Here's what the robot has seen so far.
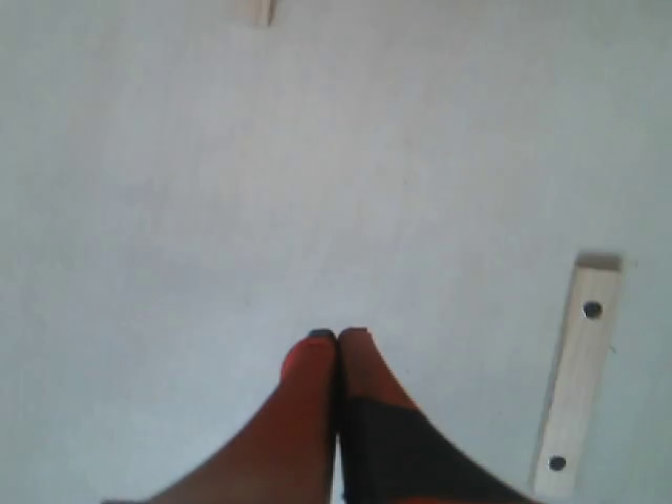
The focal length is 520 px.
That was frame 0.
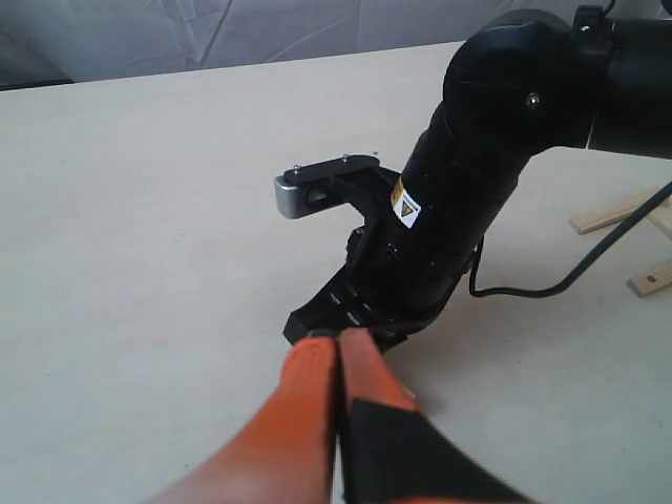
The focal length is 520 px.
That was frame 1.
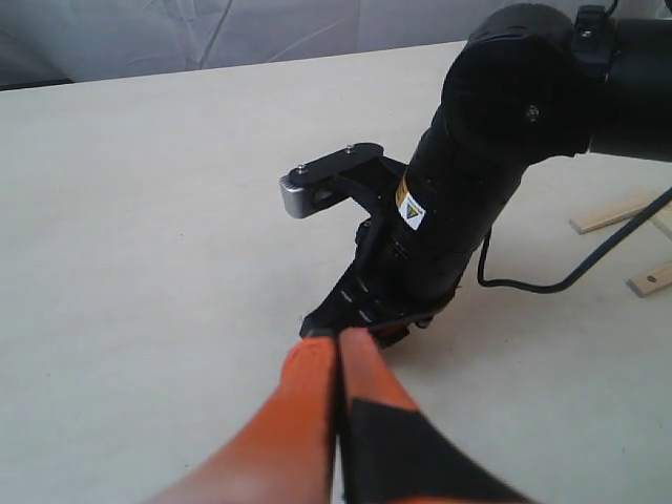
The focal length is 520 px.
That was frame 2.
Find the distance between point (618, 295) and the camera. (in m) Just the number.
0.462
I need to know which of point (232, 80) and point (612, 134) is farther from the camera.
point (232, 80)
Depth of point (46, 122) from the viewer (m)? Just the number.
0.556
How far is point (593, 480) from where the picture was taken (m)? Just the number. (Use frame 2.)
0.356
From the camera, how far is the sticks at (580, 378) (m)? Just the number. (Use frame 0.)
0.229
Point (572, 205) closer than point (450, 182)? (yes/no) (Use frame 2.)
no
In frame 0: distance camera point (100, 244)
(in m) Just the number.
0.235
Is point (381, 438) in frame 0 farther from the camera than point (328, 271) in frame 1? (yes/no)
no
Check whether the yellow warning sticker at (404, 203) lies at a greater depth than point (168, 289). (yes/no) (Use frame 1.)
no
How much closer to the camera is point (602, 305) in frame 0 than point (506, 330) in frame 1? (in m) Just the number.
0.209
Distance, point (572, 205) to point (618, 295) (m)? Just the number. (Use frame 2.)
0.111
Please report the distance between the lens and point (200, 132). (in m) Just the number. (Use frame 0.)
0.221
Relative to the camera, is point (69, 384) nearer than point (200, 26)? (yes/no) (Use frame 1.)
yes
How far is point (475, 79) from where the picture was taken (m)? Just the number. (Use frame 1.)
0.212
